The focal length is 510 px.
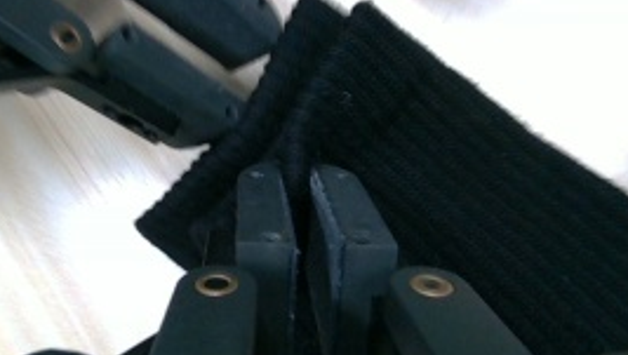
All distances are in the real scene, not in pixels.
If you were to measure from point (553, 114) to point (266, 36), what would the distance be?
3.04 inches

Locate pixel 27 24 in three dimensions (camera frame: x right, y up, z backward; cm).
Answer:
(-4.7, 2.5, -7.8)

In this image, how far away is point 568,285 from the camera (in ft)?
0.335

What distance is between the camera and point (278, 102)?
10.7cm

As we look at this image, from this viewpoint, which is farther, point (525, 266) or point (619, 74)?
point (619, 74)

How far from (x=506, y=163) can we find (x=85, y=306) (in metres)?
0.120

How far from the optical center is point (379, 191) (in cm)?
10.7

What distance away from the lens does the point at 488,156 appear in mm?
106

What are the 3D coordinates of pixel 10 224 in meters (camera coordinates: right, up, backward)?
(-0.096, -0.015, -0.151)

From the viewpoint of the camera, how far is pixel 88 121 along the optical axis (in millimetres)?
153

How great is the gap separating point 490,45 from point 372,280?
0.092 meters

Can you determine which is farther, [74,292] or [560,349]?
[74,292]

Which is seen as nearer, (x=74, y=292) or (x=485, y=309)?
(x=485, y=309)

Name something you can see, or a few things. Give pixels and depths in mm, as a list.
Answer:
- black knitted sock (457, 184): 105 mm

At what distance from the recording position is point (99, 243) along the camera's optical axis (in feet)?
0.483

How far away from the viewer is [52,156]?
15.3cm

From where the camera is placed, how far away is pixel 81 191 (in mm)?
150

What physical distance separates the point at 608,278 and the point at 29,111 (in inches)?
6.35
